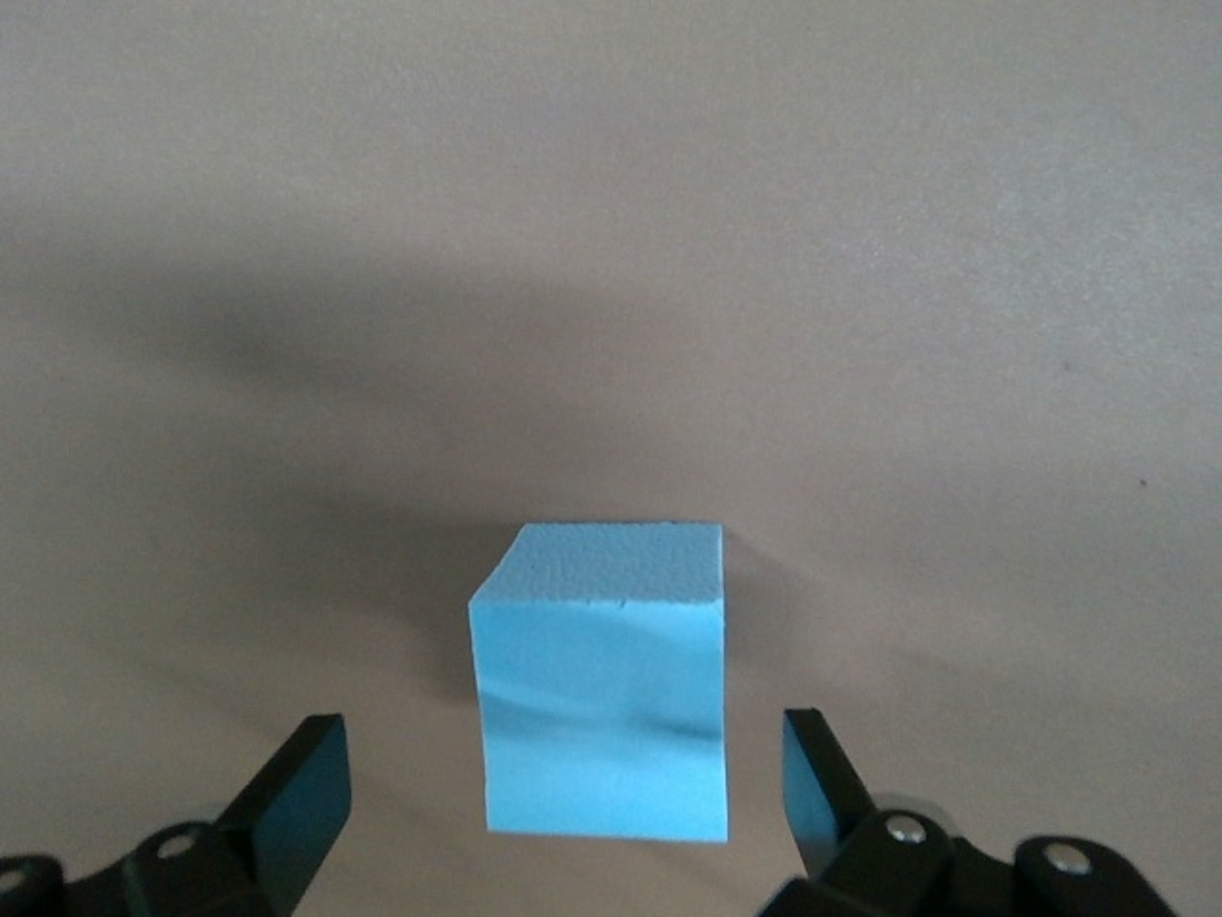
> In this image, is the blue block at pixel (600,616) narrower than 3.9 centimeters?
no
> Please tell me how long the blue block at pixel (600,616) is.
7.8 centimeters
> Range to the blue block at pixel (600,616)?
15.3 centimeters
